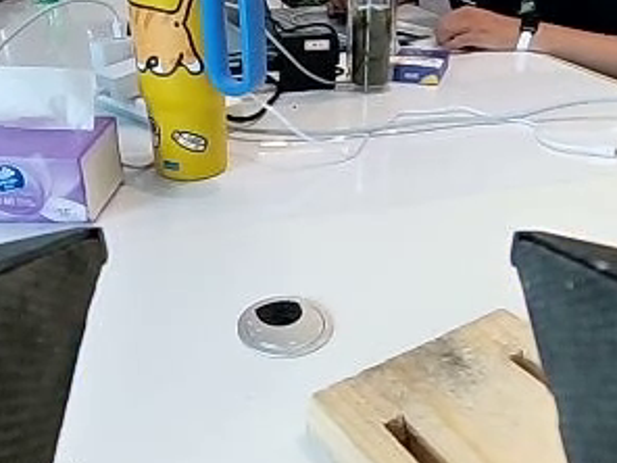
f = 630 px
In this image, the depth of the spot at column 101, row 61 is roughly 69.8 cm.
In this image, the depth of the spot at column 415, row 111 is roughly 73.6 cm.
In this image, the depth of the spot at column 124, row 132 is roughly 67.8 cm.
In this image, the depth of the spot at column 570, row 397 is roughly 8.3 cm.
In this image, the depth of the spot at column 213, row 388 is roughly 34.0 cm.
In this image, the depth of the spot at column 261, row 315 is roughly 39.2 cm.
